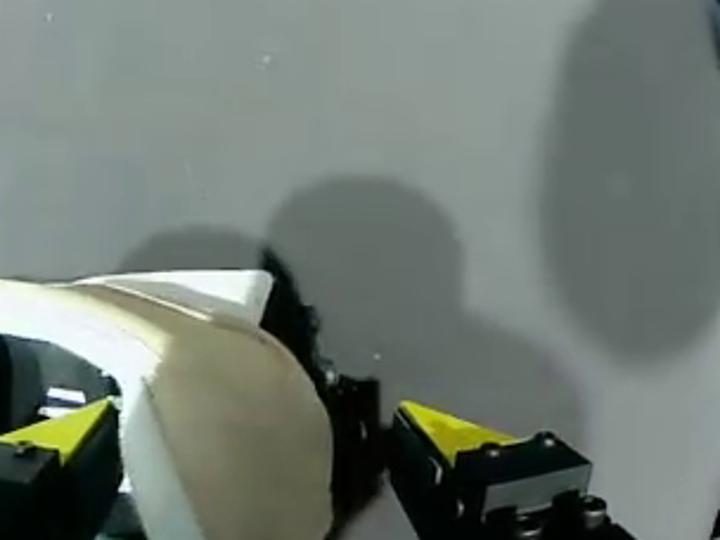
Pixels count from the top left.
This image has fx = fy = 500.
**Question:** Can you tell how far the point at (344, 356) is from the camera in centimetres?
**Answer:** 17.8 centimeters

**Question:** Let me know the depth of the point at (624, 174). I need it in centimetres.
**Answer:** 19.7 centimeters

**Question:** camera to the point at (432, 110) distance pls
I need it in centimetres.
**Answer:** 18.6 centimeters

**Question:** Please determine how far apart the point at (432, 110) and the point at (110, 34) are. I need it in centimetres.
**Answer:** 13.4 centimeters

